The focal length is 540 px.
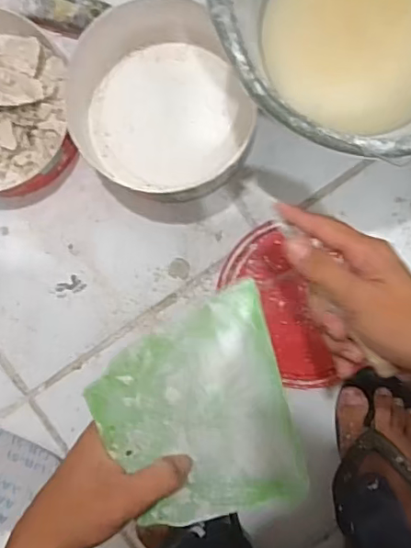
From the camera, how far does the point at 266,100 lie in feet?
1.285

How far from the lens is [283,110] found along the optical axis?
0.390 metres

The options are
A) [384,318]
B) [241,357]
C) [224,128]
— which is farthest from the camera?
[224,128]

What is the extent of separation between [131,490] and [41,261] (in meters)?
0.317

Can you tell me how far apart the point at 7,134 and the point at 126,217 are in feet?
0.464

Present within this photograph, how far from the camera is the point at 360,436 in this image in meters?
0.521

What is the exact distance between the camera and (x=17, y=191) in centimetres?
57.7

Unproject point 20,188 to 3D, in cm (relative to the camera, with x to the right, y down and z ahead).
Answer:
(-18.9, -8.7, 57.4)

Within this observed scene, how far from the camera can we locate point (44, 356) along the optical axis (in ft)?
1.940

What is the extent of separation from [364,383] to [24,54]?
47.6 centimetres

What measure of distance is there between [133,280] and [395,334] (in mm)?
316

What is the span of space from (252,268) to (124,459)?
258 mm

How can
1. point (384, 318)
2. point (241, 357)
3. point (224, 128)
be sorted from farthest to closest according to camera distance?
1. point (224, 128)
2. point (241, 357)
3. point (384, 318)

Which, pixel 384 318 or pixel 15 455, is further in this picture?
pixel 15 455

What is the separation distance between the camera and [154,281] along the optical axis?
576 mm

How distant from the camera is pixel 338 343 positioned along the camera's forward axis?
1.231ft

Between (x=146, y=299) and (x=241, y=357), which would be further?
(x=146, y=299)

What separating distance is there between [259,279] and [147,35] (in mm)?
268

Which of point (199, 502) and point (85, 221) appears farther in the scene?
point (85, 221)

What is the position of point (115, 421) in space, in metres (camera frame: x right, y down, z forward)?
(-0.058, 0.096, 0.352)

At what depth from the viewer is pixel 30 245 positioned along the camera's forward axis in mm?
588

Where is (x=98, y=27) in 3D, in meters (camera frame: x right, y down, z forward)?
(-0.098, -0.229, 0.521)

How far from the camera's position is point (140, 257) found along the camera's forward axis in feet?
1.890
